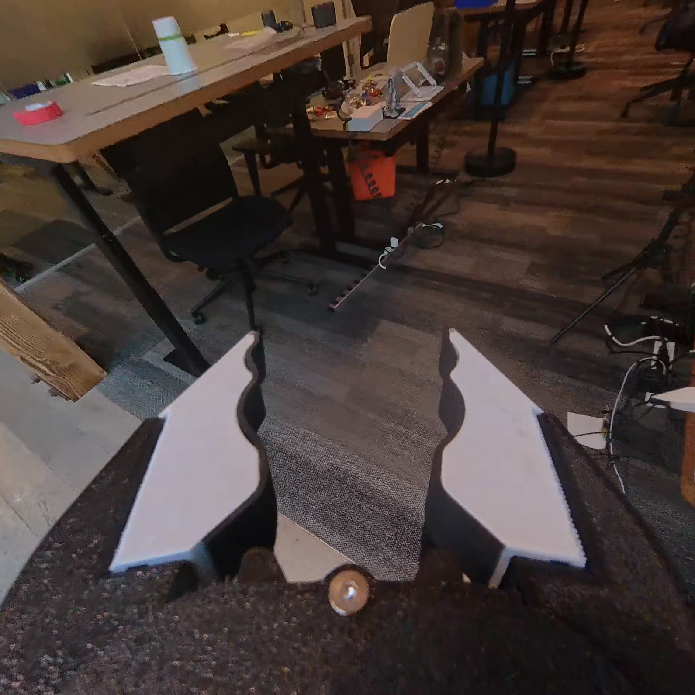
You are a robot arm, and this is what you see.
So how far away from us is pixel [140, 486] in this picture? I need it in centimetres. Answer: Roughly 7.2 cm
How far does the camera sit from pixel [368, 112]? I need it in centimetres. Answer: Roughly 166.2 cm
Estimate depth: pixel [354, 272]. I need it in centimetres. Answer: Roughly 207.4 cm
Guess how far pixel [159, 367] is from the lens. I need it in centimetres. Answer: Roughly 176.7 cm
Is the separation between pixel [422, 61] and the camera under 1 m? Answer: No
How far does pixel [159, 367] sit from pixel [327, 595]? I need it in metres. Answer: Roughly 1.951 m
